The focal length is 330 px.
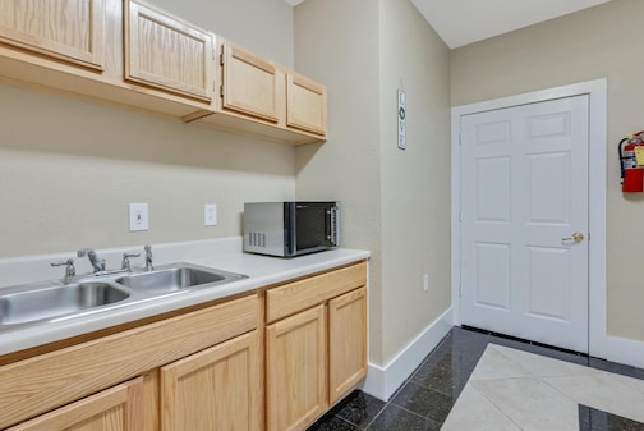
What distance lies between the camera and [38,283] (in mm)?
1182

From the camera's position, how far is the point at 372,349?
208cm

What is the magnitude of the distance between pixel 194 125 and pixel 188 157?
183mm

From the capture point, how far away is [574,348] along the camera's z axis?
272cm

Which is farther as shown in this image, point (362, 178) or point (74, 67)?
point (362, 178)

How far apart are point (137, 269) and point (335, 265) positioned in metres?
0.95

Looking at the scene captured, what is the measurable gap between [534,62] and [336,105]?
1790mm

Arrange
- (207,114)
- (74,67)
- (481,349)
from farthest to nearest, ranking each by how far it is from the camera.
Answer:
(481,349) > (207,114) > (74,67)

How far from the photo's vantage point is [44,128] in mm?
1222

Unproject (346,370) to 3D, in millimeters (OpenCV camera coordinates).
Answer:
(125, 840, 1875)

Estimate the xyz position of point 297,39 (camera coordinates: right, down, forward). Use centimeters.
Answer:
(-19, -128, 238)

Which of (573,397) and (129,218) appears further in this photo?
(573,397)

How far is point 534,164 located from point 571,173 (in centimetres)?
24

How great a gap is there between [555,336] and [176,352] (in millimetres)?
2896

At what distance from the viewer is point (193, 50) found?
142 centimetres

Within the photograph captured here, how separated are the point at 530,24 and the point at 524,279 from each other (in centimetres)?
206

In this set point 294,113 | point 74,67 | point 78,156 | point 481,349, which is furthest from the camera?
point 481,349

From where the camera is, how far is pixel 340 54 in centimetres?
215

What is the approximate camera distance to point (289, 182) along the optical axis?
237 cm

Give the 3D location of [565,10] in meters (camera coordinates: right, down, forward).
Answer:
(1.80, -1.53, 2.61)

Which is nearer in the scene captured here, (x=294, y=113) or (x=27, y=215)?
(x=27, y=215)

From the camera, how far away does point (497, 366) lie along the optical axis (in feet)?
8.03

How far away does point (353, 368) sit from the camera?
6.33 ft
